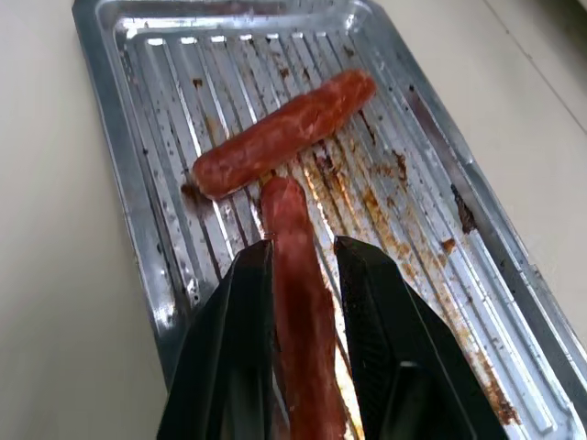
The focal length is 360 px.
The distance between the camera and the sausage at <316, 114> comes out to 0.138 meters.
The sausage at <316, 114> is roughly 0.017 meters across.
